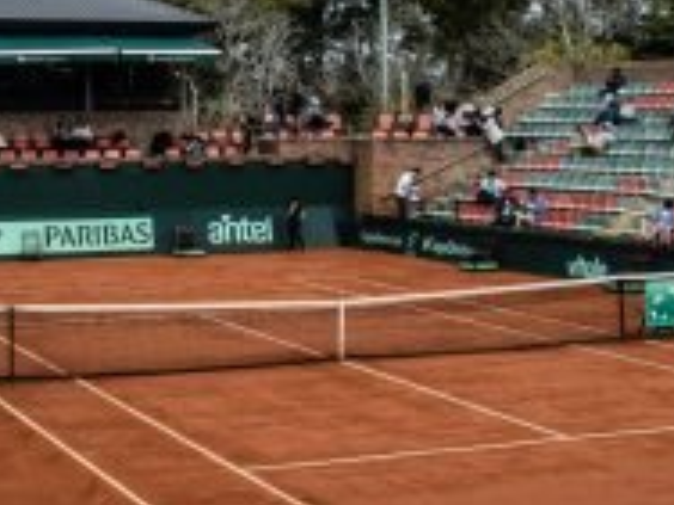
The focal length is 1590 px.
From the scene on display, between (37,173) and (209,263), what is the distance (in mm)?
4846

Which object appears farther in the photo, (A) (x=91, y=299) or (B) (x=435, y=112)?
(B) (x=435, y=112)

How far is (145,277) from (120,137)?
10.2 meters

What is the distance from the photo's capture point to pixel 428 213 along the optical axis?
41035mm

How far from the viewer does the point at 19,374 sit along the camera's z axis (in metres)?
22.5

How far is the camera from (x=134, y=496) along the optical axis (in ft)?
51.3

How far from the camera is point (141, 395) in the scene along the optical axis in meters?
21.1

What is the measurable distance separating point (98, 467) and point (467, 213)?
23.7m

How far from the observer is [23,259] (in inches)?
1522

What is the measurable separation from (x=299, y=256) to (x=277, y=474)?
76.9 ft

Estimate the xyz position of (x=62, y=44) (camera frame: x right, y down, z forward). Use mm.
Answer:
(-7798, -5909, 44874)

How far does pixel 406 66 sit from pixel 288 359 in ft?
177

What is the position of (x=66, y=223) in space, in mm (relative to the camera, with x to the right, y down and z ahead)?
(-6679, -714, 39243)

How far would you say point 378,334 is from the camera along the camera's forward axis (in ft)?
86.4

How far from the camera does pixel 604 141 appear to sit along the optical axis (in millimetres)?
40434

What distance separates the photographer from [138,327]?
27115 millimetres

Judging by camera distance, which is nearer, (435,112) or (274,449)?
(274,449)

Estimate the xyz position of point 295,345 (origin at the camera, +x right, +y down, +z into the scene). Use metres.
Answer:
(-0.65, 1.46, 25.29)

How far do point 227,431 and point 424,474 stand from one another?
3132mm

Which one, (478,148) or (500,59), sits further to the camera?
(500,59)

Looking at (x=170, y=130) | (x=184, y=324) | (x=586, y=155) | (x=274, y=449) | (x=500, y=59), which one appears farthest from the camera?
(x=500, y=59)

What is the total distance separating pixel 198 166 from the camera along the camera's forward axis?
133ft

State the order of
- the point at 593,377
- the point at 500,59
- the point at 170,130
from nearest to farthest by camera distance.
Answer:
the point at 593,377
the point at 170,130
the point at 500,59
